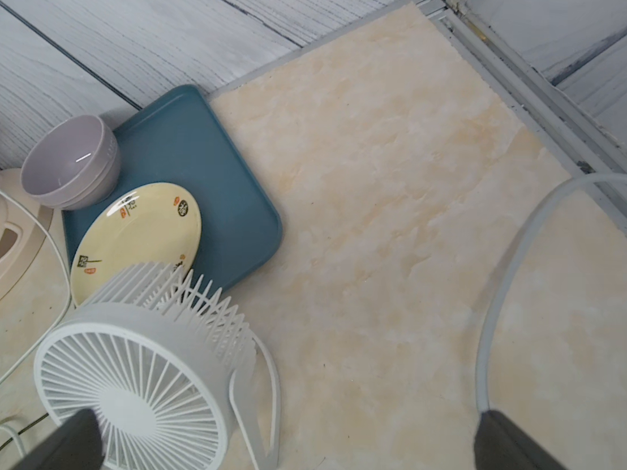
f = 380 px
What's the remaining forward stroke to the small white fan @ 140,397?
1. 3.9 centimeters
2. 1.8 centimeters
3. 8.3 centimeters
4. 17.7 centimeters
3. 8.3 centimeters
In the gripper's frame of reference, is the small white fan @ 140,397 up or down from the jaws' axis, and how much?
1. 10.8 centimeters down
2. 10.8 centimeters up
1. 10.8 centimeters down
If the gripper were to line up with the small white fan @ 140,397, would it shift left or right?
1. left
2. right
1. left
